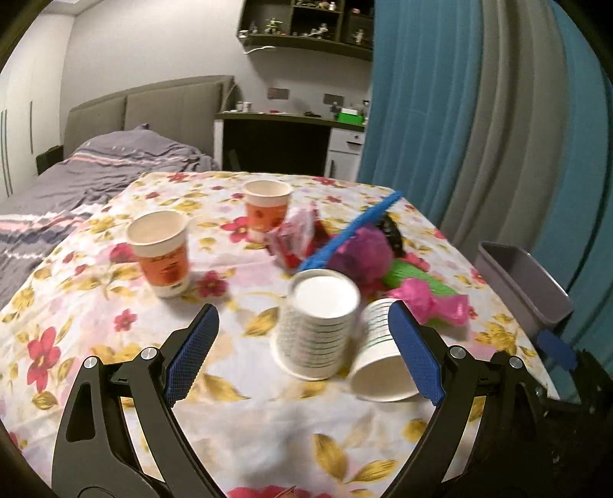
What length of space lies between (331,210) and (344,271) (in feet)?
0.830

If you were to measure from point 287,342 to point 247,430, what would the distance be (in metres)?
0.079

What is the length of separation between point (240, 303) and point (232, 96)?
71.04 inches

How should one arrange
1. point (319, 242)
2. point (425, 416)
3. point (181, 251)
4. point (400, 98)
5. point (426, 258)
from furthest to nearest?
point (400, 98) → point (426, 258) → point (319, 242) → point (181, 251) → point (425, 416)

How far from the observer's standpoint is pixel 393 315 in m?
0.107

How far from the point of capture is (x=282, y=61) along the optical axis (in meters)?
1.436

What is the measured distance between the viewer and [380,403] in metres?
0.157

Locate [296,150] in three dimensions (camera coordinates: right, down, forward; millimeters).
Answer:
(-54, -646, 1516)

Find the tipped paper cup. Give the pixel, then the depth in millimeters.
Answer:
(377,356), 140 millimeters

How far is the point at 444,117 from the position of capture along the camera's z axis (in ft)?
1.955

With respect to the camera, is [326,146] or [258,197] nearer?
[258,197]

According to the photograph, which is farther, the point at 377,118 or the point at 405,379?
the point at 377,118

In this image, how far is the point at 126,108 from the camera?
1243 mm

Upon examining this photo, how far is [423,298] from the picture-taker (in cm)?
20.6

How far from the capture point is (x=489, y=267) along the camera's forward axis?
32.0 centimetres

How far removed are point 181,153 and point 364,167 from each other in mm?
1132

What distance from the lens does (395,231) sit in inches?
13.66

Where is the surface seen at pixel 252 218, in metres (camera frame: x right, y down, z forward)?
(-0.072, -0.036, 0.322)
